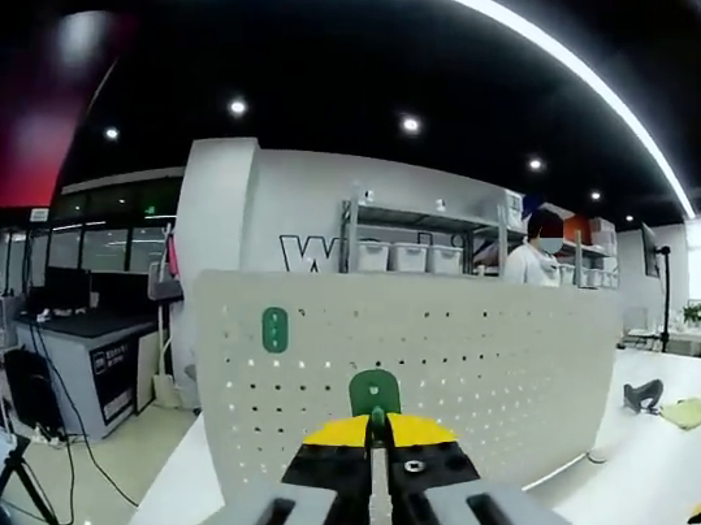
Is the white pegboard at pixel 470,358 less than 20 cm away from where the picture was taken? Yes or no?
no

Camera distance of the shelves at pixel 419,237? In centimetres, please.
292.7 cm

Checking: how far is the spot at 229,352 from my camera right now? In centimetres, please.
24.6 cm

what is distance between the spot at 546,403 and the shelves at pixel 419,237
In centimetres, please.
270.9 cm

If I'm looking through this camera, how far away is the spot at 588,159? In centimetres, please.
244.1 cm

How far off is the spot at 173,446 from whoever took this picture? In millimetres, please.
1288 mm

